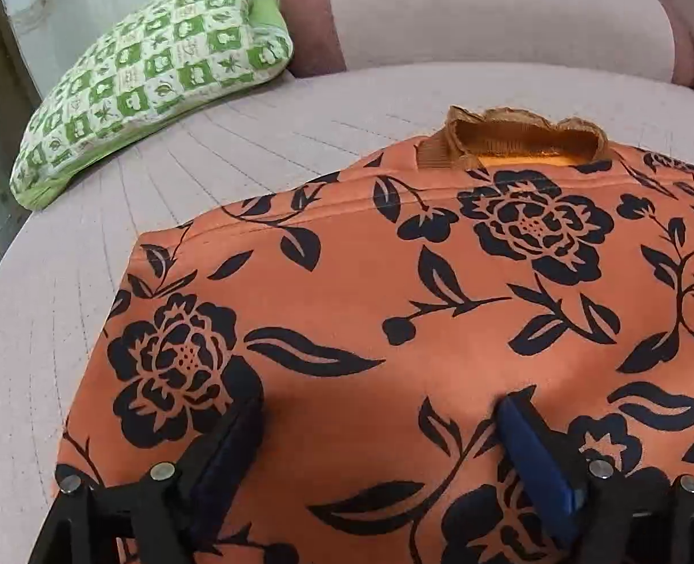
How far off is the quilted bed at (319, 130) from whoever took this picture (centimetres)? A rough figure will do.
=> 31
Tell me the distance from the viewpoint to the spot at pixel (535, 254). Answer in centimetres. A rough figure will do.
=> 13
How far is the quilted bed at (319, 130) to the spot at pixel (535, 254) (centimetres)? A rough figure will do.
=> 24
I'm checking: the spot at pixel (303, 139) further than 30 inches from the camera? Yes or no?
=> no
